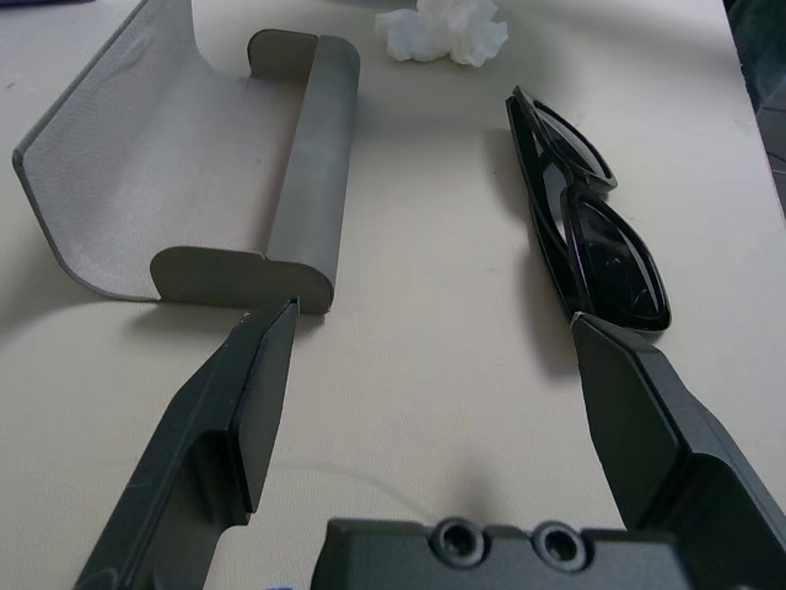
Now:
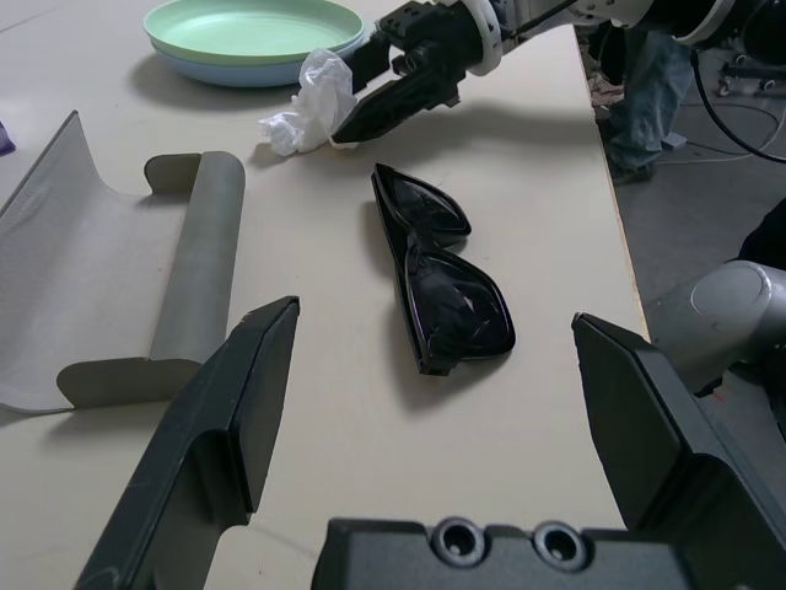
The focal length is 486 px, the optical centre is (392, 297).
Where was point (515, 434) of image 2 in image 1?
hidden
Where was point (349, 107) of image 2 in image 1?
[485, 16]
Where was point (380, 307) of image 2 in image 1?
[512, 251]
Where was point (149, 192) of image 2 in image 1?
[247, 73]
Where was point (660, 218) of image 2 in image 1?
hidden
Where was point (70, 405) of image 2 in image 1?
[157, 295]
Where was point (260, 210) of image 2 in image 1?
[374, 116]
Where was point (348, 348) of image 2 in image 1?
[473, 290]
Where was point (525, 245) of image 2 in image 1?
[674, 212]
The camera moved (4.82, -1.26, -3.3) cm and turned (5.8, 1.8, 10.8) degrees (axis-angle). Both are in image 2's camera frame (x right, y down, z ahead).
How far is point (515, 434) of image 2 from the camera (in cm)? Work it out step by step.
In image 1: hidden, so can't triangulate
Depth ≈ 20.0 cm
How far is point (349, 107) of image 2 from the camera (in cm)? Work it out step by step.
In image 1: (485, 16)
Lens distortion: small
Without the rotation = (485, 16) rotated by (-5.8, -1.8, -10.8) degrees = (418, 69)
Shift in x = 418 − 349 = 69 px
Pixels from centre = 418 − 392 = 26 px
Depth = (focal length × move right − pixels from centre × move ahead) ÷ shift = (486 × 4.82 − 26 × (-3.3)) ÷ 69 = (2342.52 − (-85.8)) ÷ 69 = 2428.32 ÷ 69 = 35.2 cm
